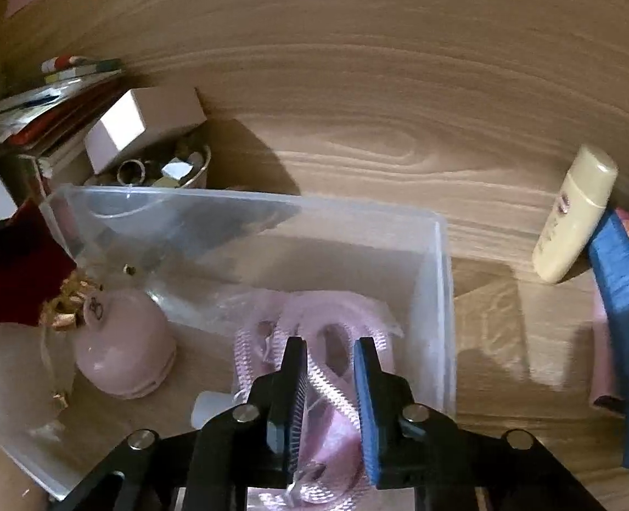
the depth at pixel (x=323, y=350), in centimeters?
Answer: 15cm
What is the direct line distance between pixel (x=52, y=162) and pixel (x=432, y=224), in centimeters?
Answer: 25cm
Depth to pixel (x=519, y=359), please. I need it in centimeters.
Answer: 17cm
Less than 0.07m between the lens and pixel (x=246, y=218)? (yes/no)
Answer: No
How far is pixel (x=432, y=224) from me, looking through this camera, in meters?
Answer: 0.15m
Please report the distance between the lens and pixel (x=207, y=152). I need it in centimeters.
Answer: 24cm
